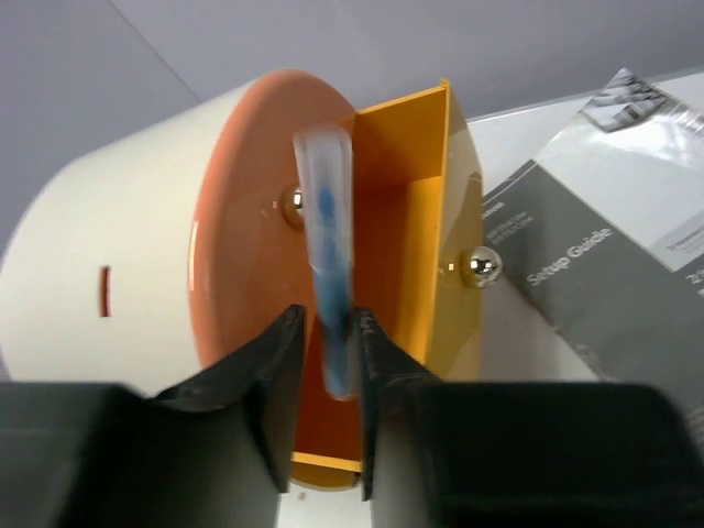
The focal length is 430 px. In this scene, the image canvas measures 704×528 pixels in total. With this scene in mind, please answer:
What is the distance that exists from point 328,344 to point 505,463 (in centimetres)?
11.8

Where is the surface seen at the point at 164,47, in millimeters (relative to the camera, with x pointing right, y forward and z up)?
(-218, 521, 268)

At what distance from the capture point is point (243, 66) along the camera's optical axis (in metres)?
0.523

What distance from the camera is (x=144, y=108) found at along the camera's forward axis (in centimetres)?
51.0

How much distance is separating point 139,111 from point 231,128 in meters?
0.394

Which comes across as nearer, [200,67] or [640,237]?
[640,237]

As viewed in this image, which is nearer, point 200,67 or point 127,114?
point 127,114

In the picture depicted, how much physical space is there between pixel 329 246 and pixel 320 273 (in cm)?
1.1

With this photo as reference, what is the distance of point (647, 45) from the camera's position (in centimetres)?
40.7

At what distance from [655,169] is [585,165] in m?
0.049

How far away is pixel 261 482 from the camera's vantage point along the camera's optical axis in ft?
0.276

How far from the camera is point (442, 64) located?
1.543ft

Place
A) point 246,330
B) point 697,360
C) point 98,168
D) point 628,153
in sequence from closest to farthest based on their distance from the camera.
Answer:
point 246,330 < point 98,168 < point 697,360 < point 628,153

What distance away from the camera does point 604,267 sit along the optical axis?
1.049ft

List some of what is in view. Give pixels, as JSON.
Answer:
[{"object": "clear cap", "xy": [328, 253]}]

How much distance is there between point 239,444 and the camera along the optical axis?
0.221ft

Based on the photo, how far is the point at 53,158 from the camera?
16.42 inches

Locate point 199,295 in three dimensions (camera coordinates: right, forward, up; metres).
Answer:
(-0.053, 0.158, -0.010)
